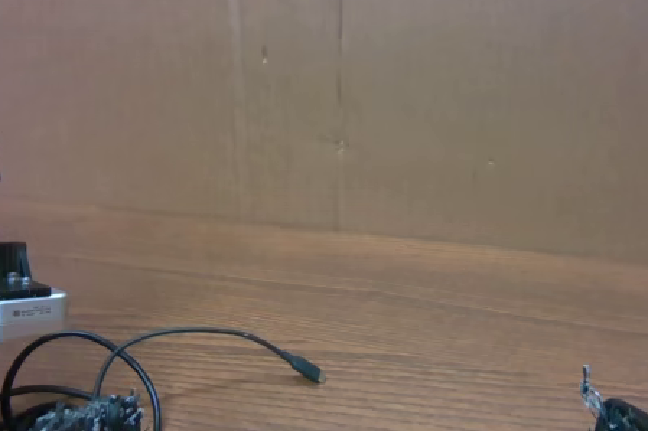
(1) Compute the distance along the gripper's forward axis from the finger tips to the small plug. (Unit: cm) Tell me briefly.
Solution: Roughly 23.7 cm ahead of the tips.
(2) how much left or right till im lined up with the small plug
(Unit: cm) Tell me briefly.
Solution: 5.4 cm to the left, roughly.
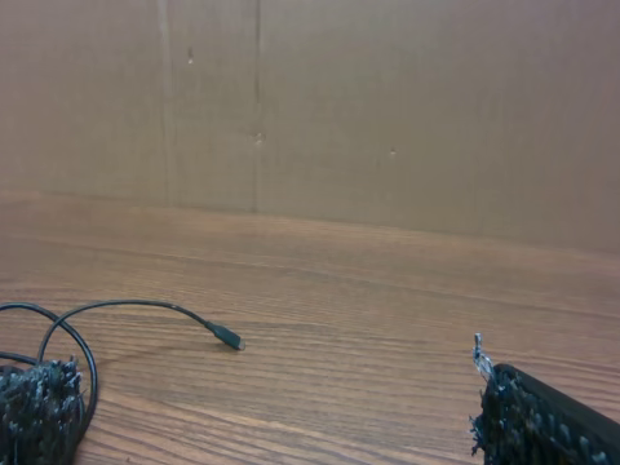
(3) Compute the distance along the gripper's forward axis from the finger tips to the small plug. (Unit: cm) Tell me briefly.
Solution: Roughly 23.6 cm ahead of the tips.
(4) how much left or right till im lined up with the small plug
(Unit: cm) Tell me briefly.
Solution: 5.4 cm to the left, roughly.
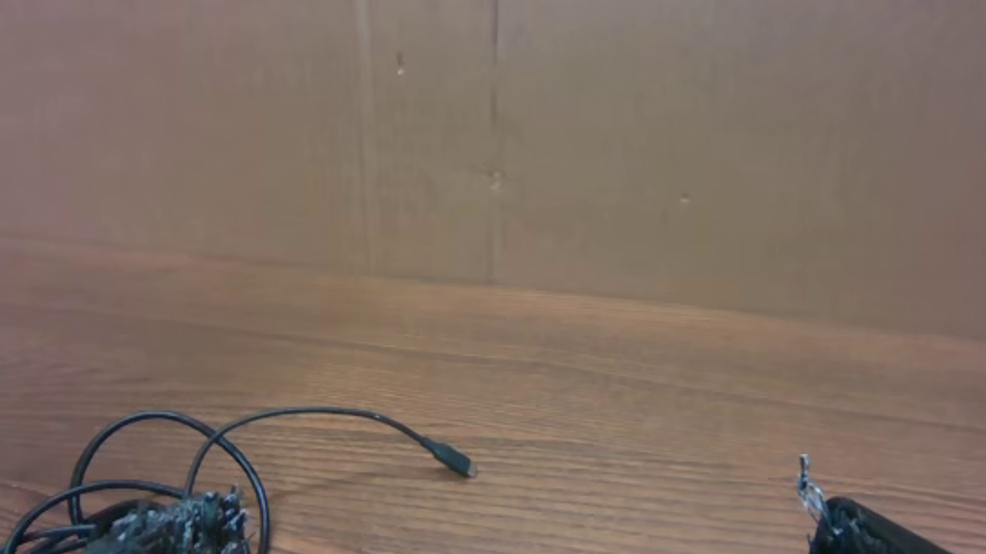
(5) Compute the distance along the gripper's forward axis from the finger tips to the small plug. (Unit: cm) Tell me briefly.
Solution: Roughly 23.6 cm ahead of the tips.
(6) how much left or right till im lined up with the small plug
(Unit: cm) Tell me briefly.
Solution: 5.4 cm to the left, roughly.
